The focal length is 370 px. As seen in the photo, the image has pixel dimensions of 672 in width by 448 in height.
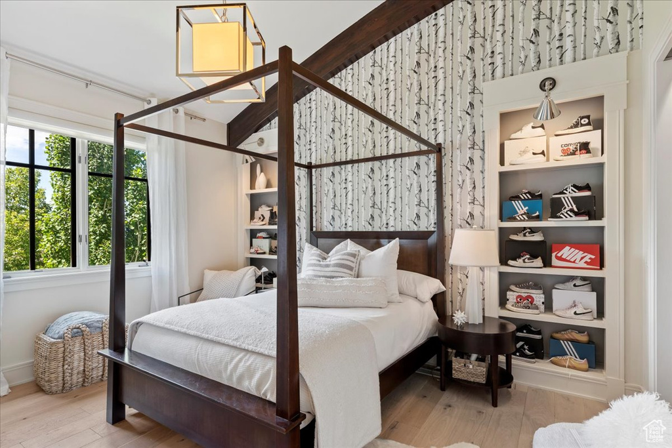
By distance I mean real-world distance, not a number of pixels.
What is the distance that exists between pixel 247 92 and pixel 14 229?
2.30 m

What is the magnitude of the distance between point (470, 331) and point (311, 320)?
44.8 inches

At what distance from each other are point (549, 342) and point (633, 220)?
1.09 meters

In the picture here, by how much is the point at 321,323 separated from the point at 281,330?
21.5 inches

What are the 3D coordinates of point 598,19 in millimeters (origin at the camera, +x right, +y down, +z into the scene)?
(1868, -1456, 2619)

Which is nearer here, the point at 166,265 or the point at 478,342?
the point at 478,342

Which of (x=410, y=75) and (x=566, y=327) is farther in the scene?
(x=410, y=75)

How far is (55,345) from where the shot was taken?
2709 mm

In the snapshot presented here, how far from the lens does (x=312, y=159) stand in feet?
13.5

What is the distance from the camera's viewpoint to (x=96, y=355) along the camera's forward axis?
9.45 ft

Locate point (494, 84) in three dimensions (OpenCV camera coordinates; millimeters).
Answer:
(1277, -1121, 2969)

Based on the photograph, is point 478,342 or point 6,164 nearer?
point 478,342

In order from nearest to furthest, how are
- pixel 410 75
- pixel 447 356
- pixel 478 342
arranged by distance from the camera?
1. pixel 478 342
2. pixel 447 356
3. pixel 410 75

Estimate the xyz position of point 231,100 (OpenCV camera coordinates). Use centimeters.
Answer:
(-63, -75, 222)

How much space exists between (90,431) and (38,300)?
54.8 inches

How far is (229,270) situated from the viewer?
4586mm

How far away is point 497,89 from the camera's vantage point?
2959 mm

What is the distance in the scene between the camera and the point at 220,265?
4504 millimetres

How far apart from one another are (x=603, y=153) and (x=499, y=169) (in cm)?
67

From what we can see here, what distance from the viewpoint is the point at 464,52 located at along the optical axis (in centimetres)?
314

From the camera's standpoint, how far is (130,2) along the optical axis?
279 centimetres

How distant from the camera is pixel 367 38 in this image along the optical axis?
140 inches

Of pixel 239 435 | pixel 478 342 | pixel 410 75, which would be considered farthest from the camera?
pixel 410 75
